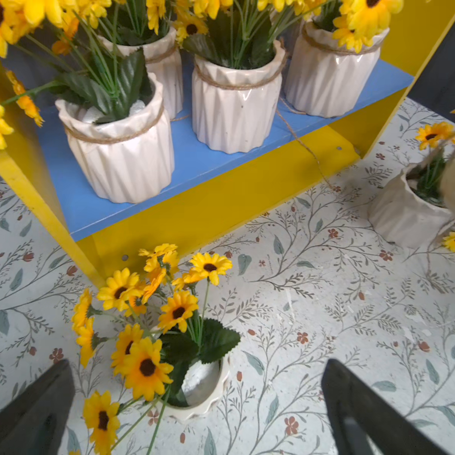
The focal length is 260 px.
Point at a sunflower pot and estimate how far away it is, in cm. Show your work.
Position in the image: (235, 97)
Edges: (192, 96), (278, 97)
Apparent size = √((278 - 192)² + (97 - 96)²) = 86 px
True size ≈ 8.4 cm
Distance from the camera = focal length × true size / apparent size = 260 × 8.4 / 86 = 25.4 cm
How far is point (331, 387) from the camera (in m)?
0.088
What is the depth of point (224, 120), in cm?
24.9
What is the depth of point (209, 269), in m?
0.217
